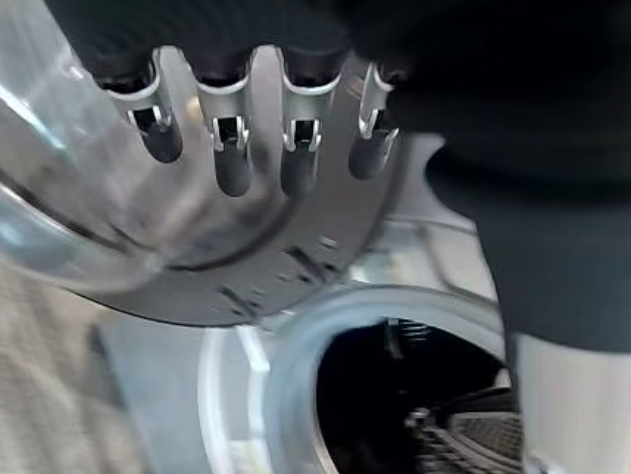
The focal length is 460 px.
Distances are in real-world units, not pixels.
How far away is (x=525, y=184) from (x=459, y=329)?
0.30 meters

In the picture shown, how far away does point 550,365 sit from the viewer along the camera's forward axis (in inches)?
2.76

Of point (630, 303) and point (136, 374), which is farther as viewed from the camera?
point (136, 374)

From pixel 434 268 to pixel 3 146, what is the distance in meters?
0.32

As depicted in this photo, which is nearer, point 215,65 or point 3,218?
point 215,65

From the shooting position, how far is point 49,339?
57.9 cm

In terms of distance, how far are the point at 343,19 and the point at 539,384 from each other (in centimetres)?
6.2

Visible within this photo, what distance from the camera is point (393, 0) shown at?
59 mm

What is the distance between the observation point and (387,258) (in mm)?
364

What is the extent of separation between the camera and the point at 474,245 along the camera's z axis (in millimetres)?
329

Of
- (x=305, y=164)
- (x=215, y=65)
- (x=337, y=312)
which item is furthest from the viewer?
(x=337, y=312)

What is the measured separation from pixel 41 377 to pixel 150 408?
0.496 ft

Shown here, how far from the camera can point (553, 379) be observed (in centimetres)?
7.1

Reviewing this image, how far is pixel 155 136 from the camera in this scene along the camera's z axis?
0.14 metres

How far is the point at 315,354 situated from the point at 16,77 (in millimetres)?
332

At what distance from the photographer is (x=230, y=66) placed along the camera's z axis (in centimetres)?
10.0

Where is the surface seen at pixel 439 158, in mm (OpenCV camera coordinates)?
(18, -11, 71)

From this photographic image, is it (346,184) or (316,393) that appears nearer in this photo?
(346,184)

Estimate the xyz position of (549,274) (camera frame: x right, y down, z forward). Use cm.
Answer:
(3.0, 0.5, 6.3)

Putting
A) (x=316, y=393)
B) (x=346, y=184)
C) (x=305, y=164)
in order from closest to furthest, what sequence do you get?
1. (x=305, y=164)
2. (x=346, y=184)
3. (x=316, y=393)

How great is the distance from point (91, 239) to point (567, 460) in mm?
366

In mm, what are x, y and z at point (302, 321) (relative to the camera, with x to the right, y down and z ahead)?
(-12, 78, 416)

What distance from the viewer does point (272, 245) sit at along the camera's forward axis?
349mm
